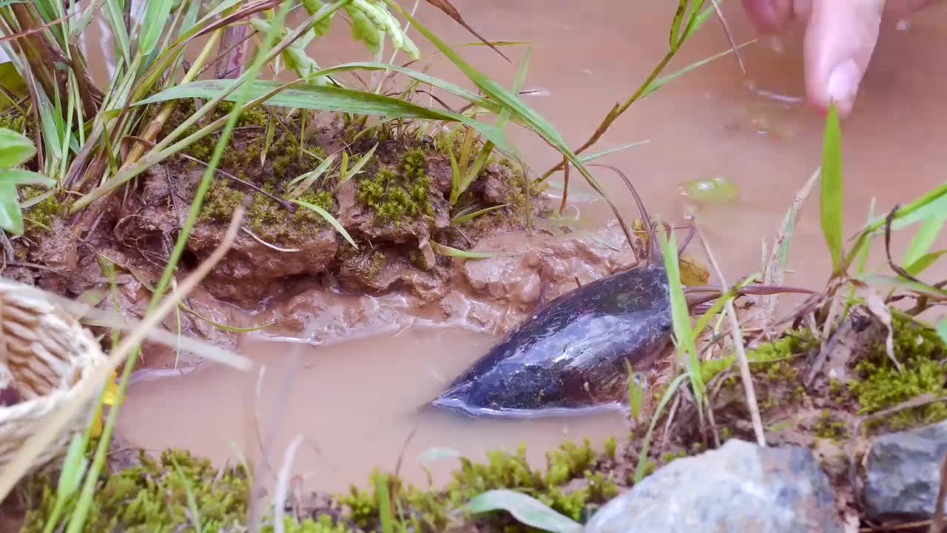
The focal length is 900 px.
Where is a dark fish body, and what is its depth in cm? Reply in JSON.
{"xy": [570, 351], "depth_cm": 27.2}
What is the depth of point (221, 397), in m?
0.266
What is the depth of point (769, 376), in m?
0.191
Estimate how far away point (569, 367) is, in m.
0.271
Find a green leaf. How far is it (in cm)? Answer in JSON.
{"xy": [328, 101], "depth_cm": 25.4}
